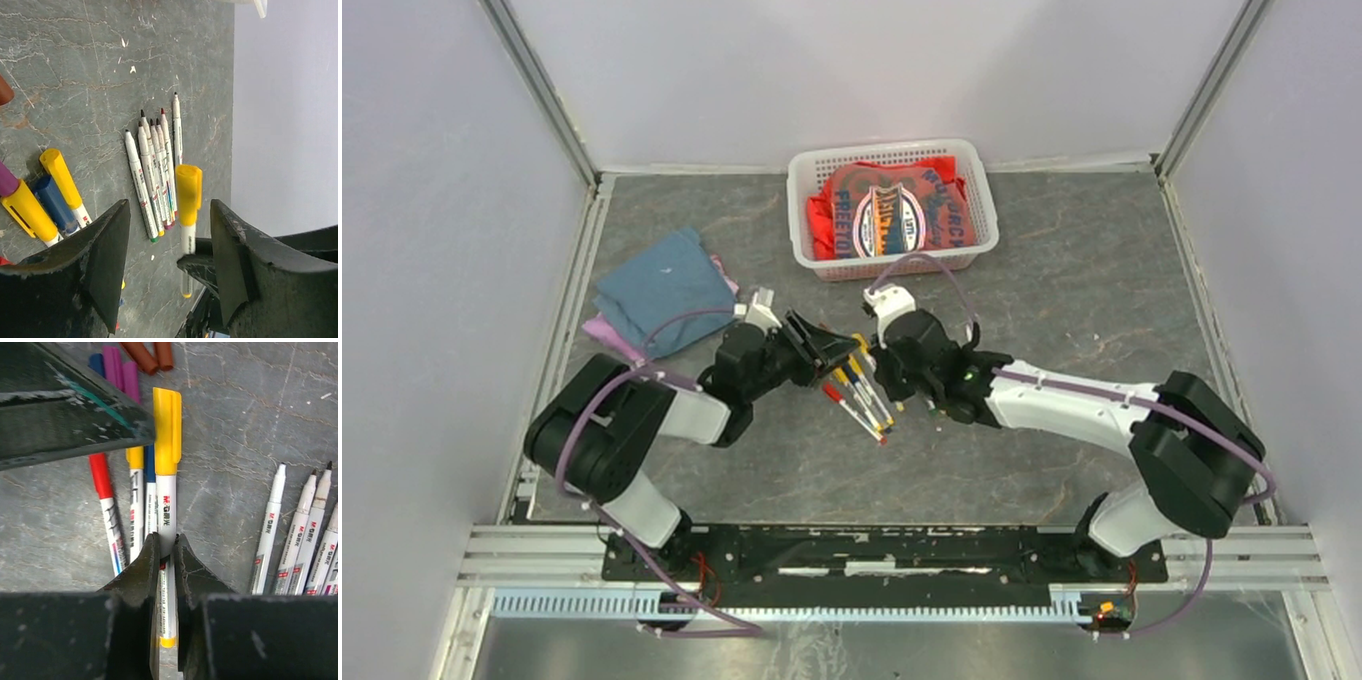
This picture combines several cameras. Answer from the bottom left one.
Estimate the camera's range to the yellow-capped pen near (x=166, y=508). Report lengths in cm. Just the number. 13.6
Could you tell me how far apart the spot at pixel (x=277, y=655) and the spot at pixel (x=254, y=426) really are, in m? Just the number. 0.204
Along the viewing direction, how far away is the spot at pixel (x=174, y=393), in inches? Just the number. 4.9
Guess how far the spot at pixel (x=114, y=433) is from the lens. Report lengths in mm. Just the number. 108
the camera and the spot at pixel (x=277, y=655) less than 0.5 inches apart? No.
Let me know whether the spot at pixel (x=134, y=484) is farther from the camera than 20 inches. No.
